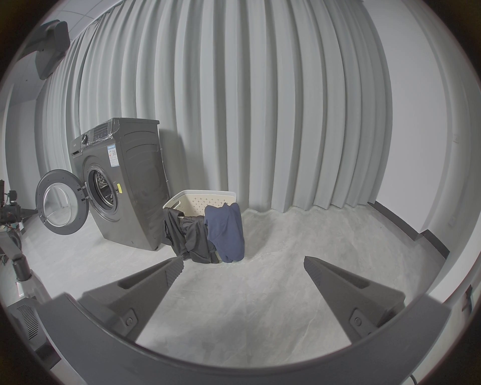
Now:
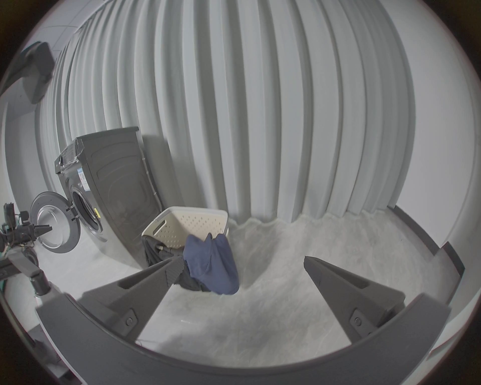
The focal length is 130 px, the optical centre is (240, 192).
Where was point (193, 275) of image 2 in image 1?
[210, 237]
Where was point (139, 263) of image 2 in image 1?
[149, 242]
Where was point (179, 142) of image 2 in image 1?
[193, 138]
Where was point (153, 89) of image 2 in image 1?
[173, 91]
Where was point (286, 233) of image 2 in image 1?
[279, 220]
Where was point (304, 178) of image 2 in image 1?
[294, 173]
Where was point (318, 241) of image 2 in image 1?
[306, 225]
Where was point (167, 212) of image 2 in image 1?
[181, 194]
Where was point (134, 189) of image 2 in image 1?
[151, 174]
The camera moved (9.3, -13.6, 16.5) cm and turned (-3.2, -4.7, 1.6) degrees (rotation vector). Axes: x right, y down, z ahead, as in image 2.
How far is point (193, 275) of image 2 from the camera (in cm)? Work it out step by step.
In image 1: (210, 237)
Lens distortion: too large to triangulate
Depth ~ 42.9 cm
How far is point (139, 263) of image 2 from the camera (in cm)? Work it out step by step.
In image 1: (149, 242)
Lens distortion: too large to triangulate
Depth ~ 60.6 cm
